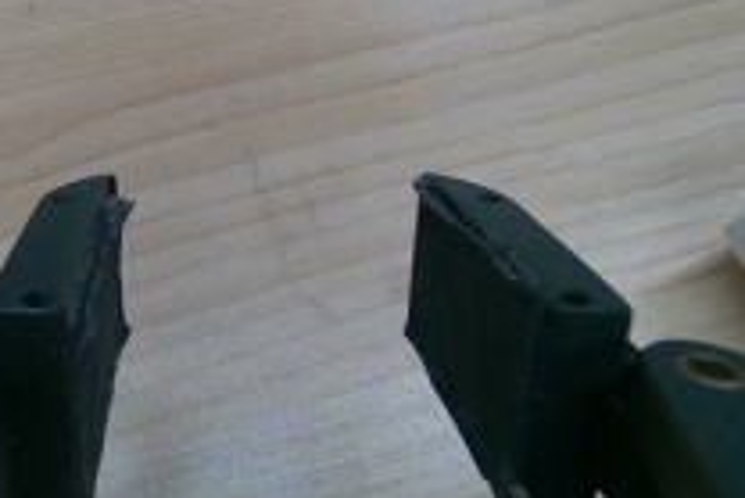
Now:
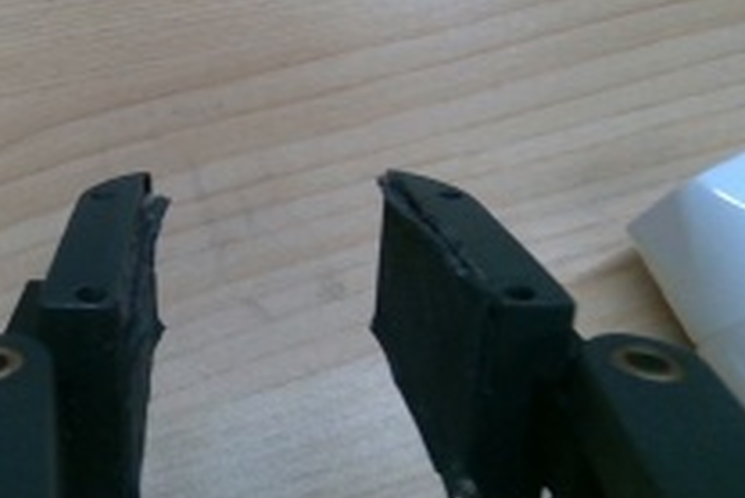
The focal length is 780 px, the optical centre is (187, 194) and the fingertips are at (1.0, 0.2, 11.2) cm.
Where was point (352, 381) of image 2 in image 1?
[424, 387]
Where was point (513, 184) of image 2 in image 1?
[593, 180]
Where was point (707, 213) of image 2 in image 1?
out of view
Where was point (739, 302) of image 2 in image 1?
out of view
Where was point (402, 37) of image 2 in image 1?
[471, 23]
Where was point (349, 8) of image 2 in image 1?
out of view
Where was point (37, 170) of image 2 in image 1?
[88, 159]
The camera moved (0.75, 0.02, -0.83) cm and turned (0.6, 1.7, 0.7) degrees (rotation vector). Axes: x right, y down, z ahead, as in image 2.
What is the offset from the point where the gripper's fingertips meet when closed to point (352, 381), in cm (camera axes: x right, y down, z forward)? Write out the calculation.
Same point in image 1: (424, 387)
Lens distortion: small
Without the rotation = (424, 387) rotated by (-0.6, -1.7, -0.7) degrees = (402, 391)
Parallax in x = 402 - 352 = 50 px
Pixels from centre = 402 - 187 = 215 px
Depth = (focal length * move right - pixels from centre * move ahead) / parallax = (780 * 0.75 - 215 * (-0.83)) / 50 = (585 - (-178.45)) / 50 = 763.45 / 50 = 15.3 cm
Right of the camera = (x - centre x) * depth / focal length = (352 - 187) * 15.3 / 780 = 3.2 cm
Down from the camera = (y - centre y) * depth / focal length = (381 - 194) * 15.3 / 780 = 3.7 cm
Offset = (right, down, depth) - fingertips = (3.2, 3.7, 15.3) - (1.0, 0.2, 11.2) = (2.2, 3.5, 4.1) cm
Between the fingers? no
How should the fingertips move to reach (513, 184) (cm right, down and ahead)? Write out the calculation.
Same point in image 1: (593, 180)
Lens distortion: small
Without the rotation = (593, 180) rotated by (-0.6, -1.7, -0.7) degrees = (564, 184)
Parallax in x = 564 - 513 = 51 px
Pixels from centre = 564 - 187 = 377 px
Depth = (focal length * move right - pixels from centre * move ahead) / parallax = (780 * 0.75 - 377 * (-0.83)) / 51 = (585 - (-312.91)) / 51 = 897.91 / 51 = 17.6 cm
Right of the camera = (x - centre x) * depth / focal length = (513 - 187) * 17.6 / 780 = 7.4 cm
Down from the camera = (y - centre y) * depth / focal length = (184 - 194) * 17.6 / 780 = -0.2 cm
Offset = (right, down, depth) - fingertips = (7.4, -0.2, 17.6) - (1.0, 0.2, 11.2) = (6.4, -0.4, 6.4) cm
Between the fingers? no
